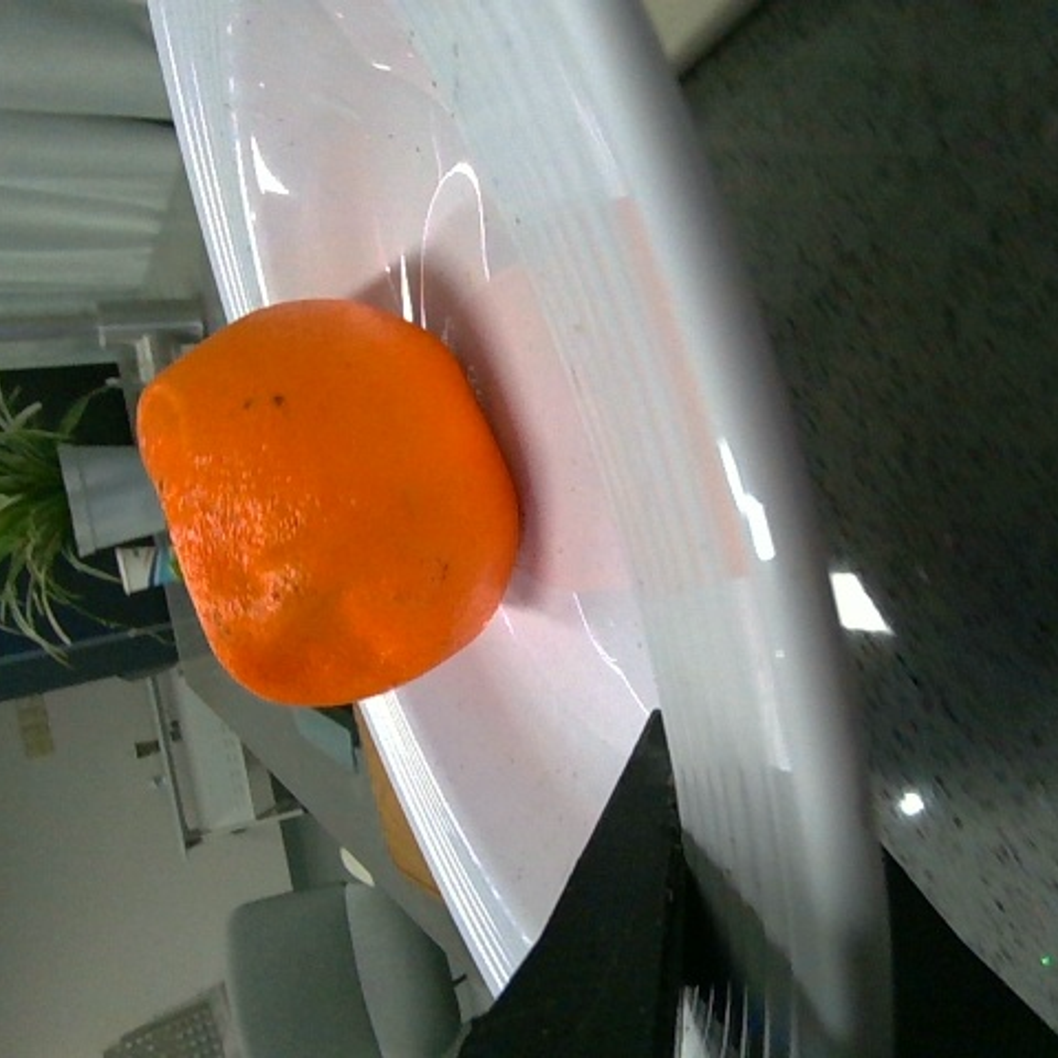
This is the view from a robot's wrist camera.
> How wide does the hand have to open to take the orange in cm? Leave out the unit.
5.5
